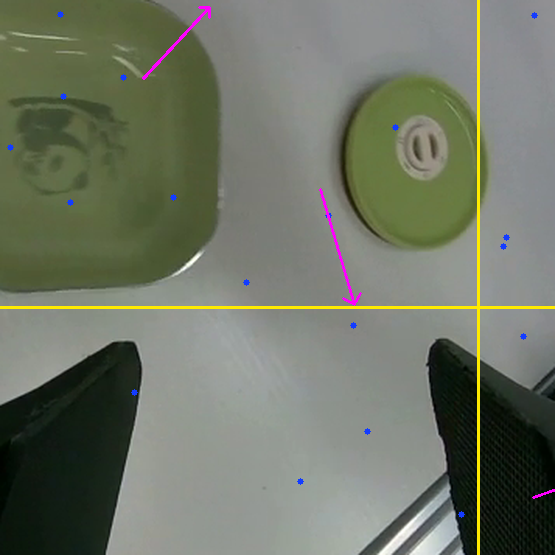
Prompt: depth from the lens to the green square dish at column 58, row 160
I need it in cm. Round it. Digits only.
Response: 31

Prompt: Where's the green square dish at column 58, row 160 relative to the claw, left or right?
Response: left

